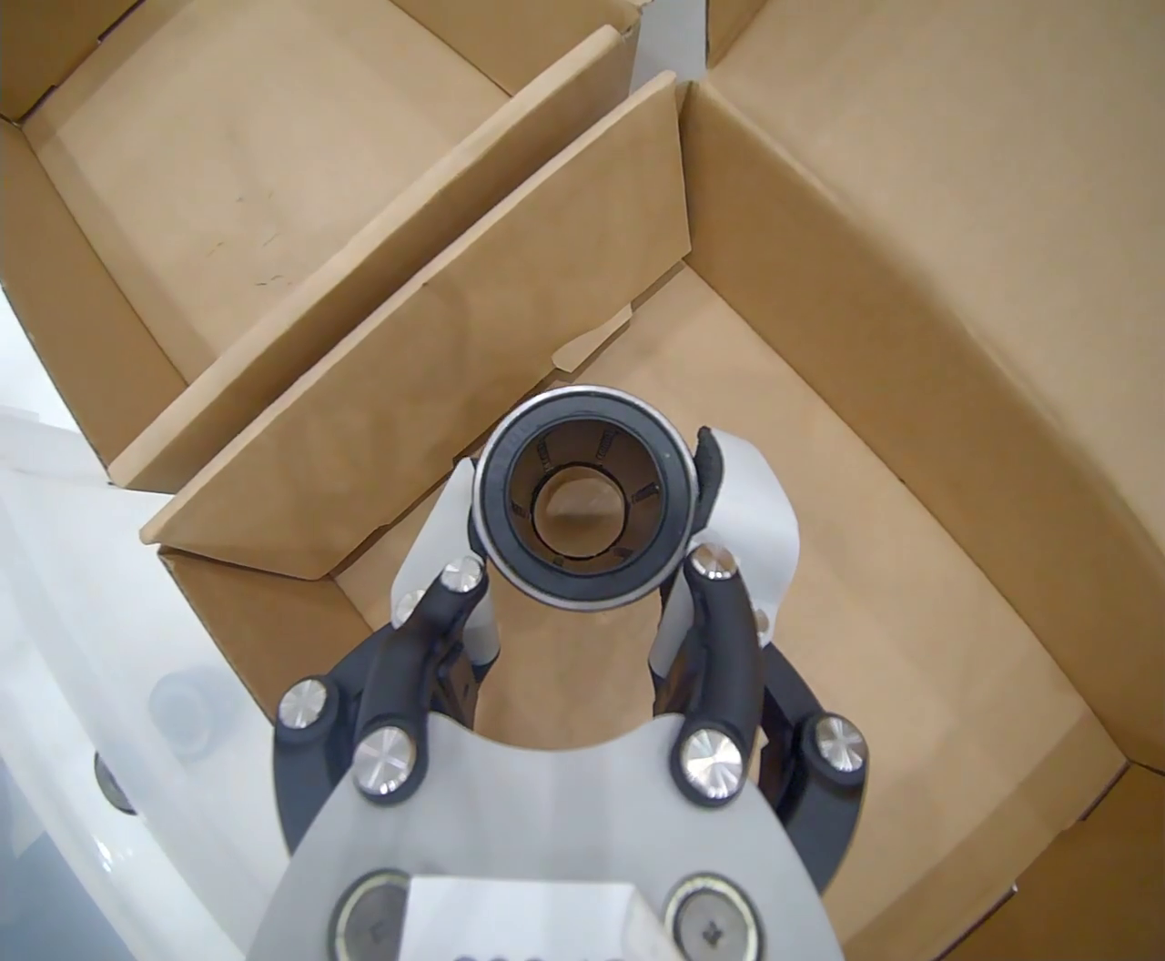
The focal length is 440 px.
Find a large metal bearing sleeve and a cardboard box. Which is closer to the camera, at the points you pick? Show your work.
Large metal bearing sleeve: at (612, 571), depth ≈ 10.1 cm
Cardboard box: at (232, 181), depth ≈ 20.2 cm
Depths: 10.1 < 20.2
Answer: large metal bearing sleeve
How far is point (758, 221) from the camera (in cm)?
13.3
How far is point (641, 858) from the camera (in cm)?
4.9
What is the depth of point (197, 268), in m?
0.20
